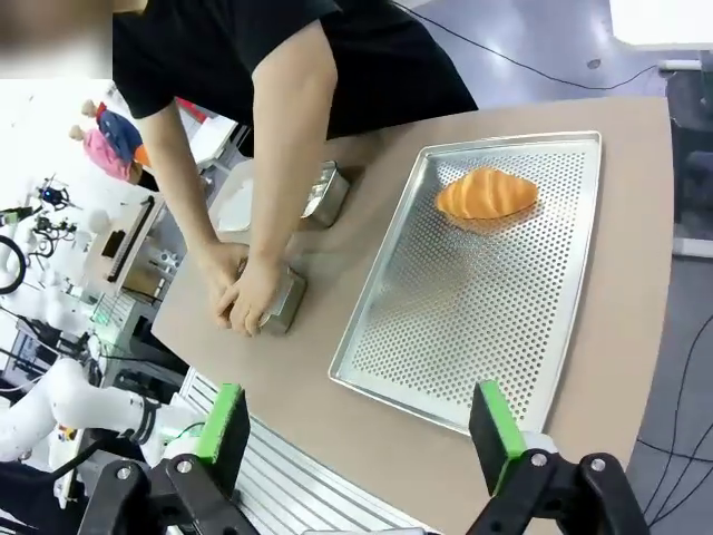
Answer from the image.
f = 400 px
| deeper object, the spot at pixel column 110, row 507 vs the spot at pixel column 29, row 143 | The spot at pixel column 29, row 143 |
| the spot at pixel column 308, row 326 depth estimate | 65 cm |
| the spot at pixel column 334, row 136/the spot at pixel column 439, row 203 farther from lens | The spot at pixel column 334, row 136 |
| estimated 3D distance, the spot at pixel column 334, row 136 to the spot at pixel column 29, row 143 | 375 cm |
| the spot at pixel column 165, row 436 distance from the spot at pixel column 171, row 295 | 41 cm |
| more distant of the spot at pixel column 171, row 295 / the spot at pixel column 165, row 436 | The spot at pixel column 171, row 295 |
